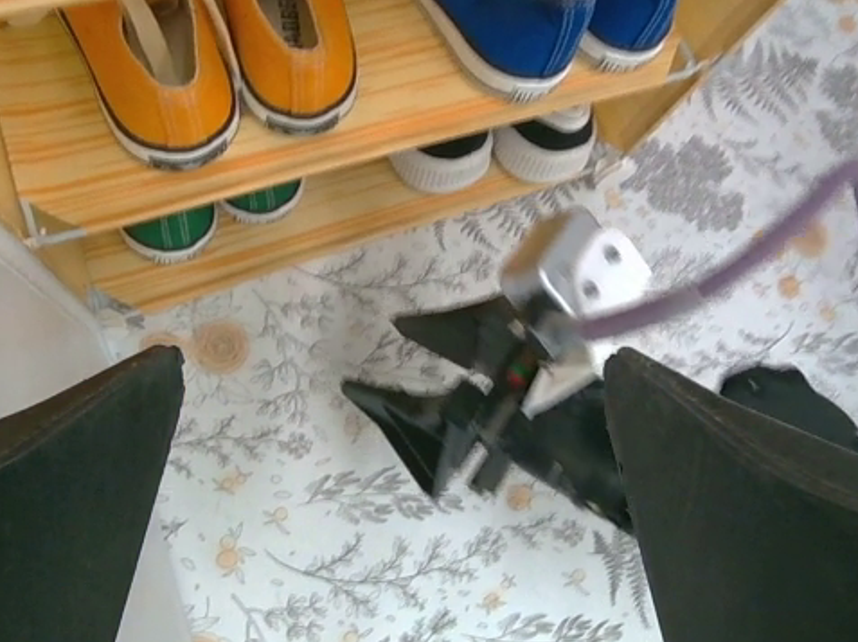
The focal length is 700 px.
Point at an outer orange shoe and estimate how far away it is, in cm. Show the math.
Position in the image: (285, 13)
Edge pixels: (239, 62), (351, 36)
Size in pixels = sqrt((351 - 239)**2 + (62 - 36)**2) = 115 px
Physical size ~ 5.7 cm
Distance = focal length * physical size / size in pixels = 700 * 5.7 / 115 = 34.7 cm
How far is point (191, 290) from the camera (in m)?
0.478
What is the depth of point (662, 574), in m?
0.116
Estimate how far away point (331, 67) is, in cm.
33.4
